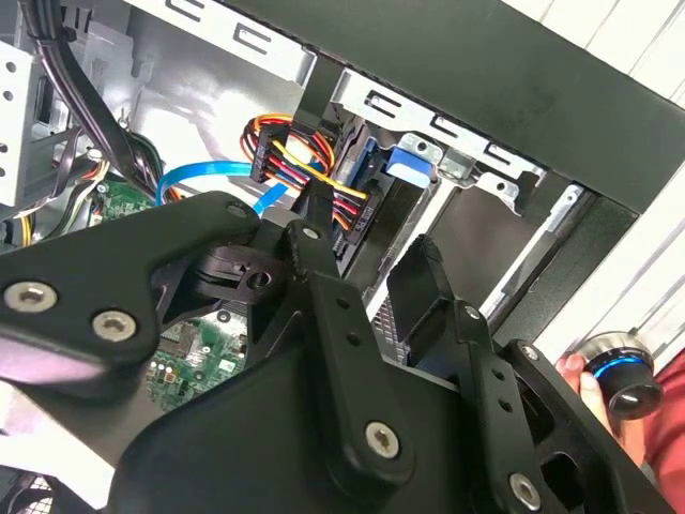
What size is the disk along its longest edge? Measure in centimeters. A rough figure will do.
About 2 cm
For my lab report, what is the width of the disk? Measure in centimeters. A rough figure will do.
About 1 cm
how far apart the disk located at (409,161) and the black knob located at (623,379)
Measure in centimeters. A rough figure will do.
About 34 cm
From this vantage point, how far off is the disk? Measure in centimeters. A rough figure will do.
About 16 cm
